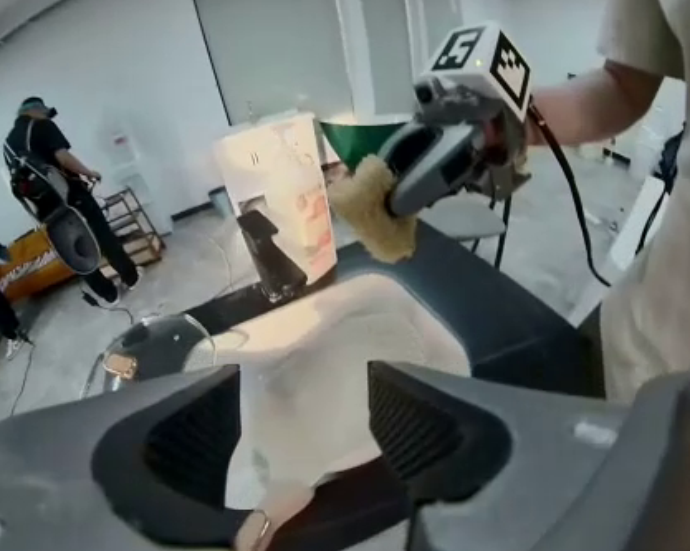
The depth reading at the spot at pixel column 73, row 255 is 102.7 centimeters.
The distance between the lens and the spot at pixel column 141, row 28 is 104.4 centimeters.
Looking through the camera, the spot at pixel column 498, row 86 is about 14.7 centimeters away.
